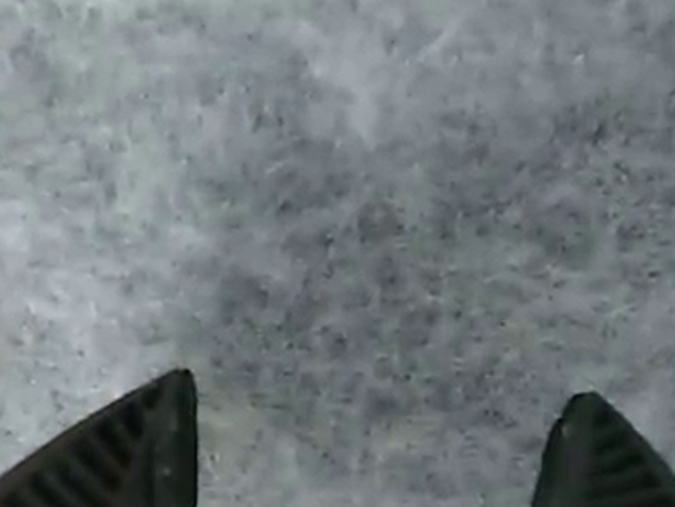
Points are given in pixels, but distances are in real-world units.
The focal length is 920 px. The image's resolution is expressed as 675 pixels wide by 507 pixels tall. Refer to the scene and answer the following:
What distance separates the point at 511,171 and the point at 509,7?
0.076 ft

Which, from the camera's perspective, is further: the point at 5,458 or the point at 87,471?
the point at 5,458

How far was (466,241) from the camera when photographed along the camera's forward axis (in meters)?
0.138

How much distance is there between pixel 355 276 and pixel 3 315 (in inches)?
2.06

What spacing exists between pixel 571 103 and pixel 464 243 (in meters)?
0.025

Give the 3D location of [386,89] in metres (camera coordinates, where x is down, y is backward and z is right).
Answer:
(-0.024, -0.134, 0.007)

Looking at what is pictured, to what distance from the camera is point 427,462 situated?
142 mm

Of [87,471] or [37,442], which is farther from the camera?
[37,442]

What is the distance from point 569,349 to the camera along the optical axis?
0.142 metres

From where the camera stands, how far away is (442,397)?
0.463 ft

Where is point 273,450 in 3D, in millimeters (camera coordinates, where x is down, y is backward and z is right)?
(30, -139, -10)

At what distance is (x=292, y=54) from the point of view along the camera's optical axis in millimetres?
132

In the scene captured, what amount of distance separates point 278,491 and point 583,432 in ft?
0.157

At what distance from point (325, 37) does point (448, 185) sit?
0.091ft

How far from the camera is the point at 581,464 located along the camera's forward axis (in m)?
0.111

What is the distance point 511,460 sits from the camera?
0.471ft

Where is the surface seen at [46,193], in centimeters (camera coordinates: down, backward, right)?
(-0.9, -13.1, -4.2)

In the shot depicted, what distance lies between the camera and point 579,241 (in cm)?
14.0

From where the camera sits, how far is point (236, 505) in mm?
140

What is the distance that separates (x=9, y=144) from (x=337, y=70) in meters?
0.048

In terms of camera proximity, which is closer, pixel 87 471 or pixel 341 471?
pixel 87 471
